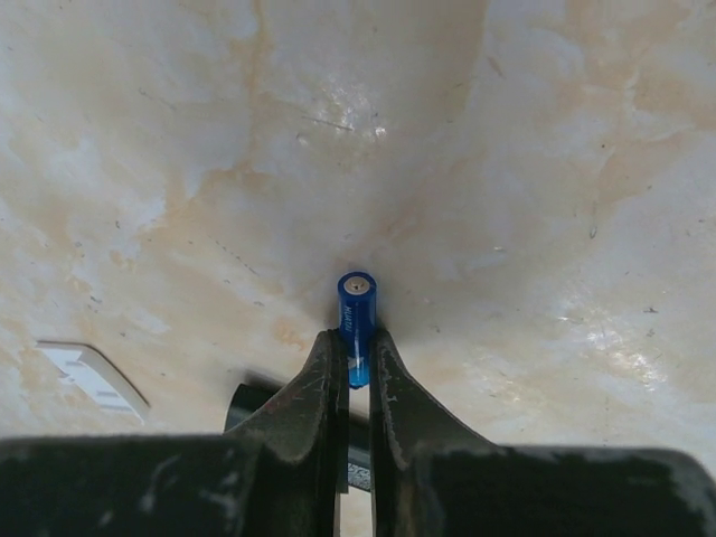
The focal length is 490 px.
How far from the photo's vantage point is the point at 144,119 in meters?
0.11

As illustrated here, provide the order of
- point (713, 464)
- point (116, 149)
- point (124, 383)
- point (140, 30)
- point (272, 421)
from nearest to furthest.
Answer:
point (272, 421) → point (140, 30) → point (116, 149) → point (713, 464) → point (124, 383)

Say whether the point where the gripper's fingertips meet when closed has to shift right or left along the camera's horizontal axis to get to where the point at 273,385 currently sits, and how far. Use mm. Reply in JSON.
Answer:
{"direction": "left", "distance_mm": 33}

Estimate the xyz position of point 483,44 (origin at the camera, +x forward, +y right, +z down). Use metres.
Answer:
(0.084, 0.022, -0.039)

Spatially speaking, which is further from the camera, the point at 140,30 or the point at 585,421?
the point at 585,421

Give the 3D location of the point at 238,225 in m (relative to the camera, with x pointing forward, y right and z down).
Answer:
(0.131, -0.032, -0.012)

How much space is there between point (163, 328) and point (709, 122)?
0.557 ft

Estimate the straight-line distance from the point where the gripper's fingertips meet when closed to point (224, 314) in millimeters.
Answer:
47

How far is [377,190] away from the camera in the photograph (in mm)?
112

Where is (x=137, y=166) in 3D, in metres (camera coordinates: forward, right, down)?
(0.126, -0.057, -0.026)

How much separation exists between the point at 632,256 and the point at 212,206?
103 mm

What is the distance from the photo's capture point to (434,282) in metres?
0.13

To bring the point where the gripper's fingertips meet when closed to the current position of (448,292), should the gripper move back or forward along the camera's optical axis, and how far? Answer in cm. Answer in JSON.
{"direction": "back", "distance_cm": 2.0}

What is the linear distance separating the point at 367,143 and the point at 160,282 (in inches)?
3.58

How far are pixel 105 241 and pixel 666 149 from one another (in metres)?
0.15

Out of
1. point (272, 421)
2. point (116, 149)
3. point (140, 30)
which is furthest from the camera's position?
point (116, 149)

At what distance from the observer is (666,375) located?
0.13 meters

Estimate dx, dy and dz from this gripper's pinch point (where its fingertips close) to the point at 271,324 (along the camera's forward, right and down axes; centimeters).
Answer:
(1.1, -2.9, -0.3)

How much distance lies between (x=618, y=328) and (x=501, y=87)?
0.07 metres

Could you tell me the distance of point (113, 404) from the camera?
0.23m

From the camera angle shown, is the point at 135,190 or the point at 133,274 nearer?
the point at 135,190

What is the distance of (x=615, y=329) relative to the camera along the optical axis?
122mm

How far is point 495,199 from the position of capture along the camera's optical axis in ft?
0.35

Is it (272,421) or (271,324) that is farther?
(271,324)

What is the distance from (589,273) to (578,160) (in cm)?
3.1

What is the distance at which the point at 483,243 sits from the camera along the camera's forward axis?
0.11 meters

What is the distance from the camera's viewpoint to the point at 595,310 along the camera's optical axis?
12.0 centimetres
